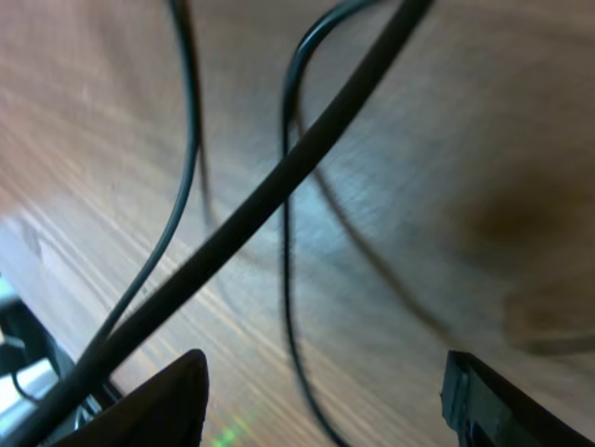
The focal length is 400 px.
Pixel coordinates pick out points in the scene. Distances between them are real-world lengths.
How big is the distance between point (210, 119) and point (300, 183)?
0.151 ft

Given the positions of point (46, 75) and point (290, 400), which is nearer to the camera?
point (290, 400)

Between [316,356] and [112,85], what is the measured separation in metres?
0.150

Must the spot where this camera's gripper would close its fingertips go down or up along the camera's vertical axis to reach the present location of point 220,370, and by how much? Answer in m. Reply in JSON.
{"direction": "down", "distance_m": 0.044}

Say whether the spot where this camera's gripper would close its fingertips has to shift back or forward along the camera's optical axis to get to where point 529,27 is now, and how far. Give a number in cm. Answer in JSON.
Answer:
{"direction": "back", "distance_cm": 2.2}

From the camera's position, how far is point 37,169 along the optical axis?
302mm

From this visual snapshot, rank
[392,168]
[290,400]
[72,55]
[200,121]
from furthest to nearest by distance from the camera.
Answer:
[72,55] → [290,400] → [200,121] → [392,168]

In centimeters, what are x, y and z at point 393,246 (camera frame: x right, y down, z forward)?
(2.7, 0.7, 11.3)

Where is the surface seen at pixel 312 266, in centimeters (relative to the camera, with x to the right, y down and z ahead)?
(0.6, 1.5, 13.9)

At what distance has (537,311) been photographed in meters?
0.090

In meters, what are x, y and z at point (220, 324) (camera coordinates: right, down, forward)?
(-0.037, 0.049, 0.199)

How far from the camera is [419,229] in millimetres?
105

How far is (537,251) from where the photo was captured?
86 millimetres

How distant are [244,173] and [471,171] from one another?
82 mm

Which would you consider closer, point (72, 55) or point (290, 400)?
point (290, 400)

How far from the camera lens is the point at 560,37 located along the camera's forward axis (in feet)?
0.229

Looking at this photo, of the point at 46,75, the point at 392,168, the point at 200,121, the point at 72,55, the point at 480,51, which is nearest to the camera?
the point at 480,51

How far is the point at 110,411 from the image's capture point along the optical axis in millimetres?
67

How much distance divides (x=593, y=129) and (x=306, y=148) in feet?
0.237

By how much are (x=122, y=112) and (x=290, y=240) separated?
0.108m

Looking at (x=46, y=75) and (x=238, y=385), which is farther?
(x=46, y=75)

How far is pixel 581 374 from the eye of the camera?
0.088 m

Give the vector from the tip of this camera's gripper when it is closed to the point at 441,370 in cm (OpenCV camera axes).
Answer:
(3.5, 0.9, 2.2)

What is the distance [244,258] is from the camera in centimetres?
16.5

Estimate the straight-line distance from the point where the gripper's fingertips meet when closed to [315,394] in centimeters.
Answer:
7.9

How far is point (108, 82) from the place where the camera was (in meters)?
0.190

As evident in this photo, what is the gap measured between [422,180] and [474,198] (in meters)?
0.014
